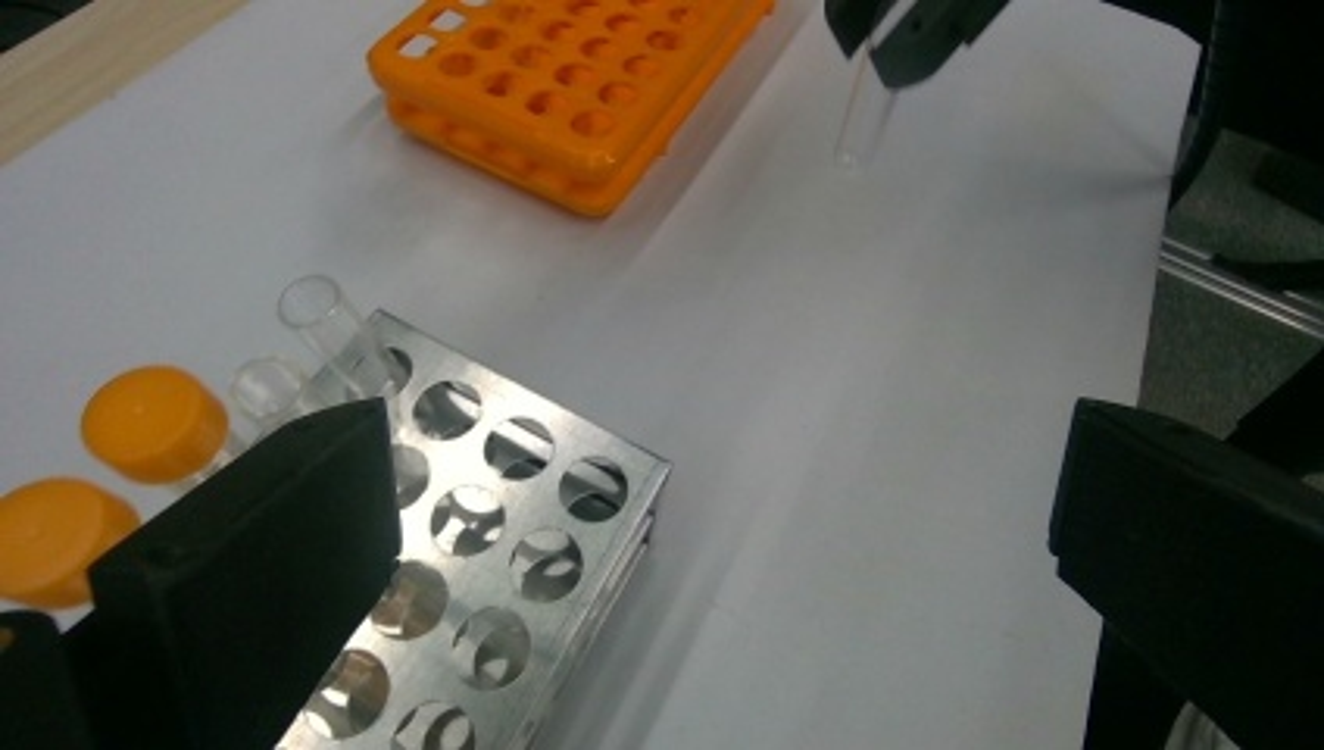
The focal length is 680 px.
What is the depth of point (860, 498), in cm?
26.8
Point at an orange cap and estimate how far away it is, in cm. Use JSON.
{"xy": [67, 520], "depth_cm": 11.5}
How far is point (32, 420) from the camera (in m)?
0.250
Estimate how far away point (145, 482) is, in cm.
12.7
